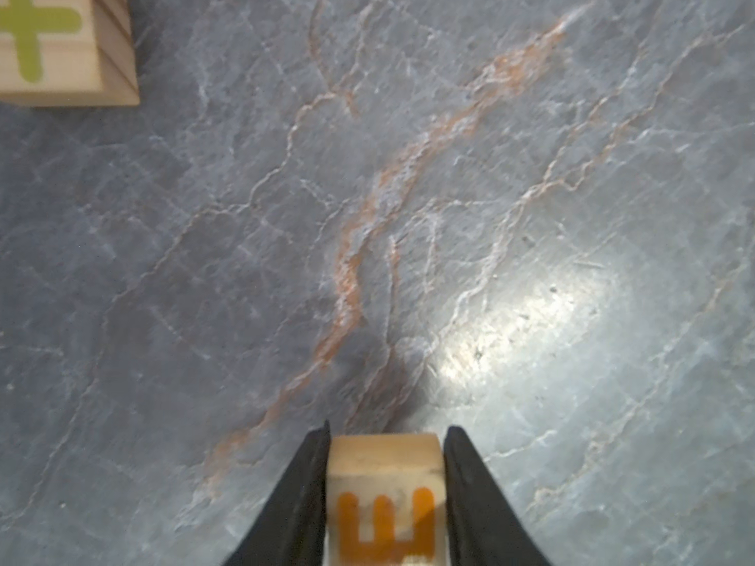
[request] What tool-frame translation puts the tip on the plus-sign block seen at (37, 6)? I need it in millimeters. A rough figure will do. Answer in a sentence.
[reply] You'd move 75 millimeters to the left, 99 millimeters up and 29 millimeters forward.
